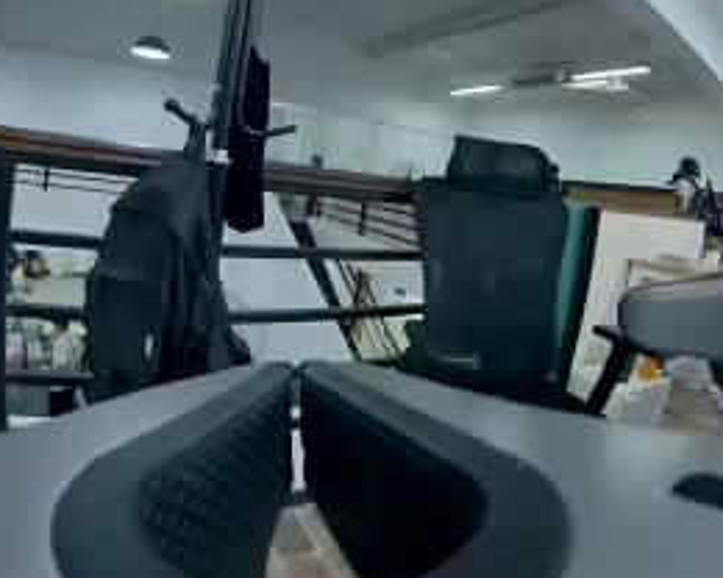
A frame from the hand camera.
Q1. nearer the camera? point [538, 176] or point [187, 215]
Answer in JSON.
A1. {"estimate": "point [187, 215]"}

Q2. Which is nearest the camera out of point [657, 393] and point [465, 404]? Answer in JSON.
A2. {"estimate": "point [465, 404]"}

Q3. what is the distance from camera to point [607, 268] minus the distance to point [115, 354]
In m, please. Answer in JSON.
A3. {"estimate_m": 1.25}

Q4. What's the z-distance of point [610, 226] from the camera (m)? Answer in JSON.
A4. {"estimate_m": 1.80}

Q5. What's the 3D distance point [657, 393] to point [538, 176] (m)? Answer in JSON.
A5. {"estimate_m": 1.28}

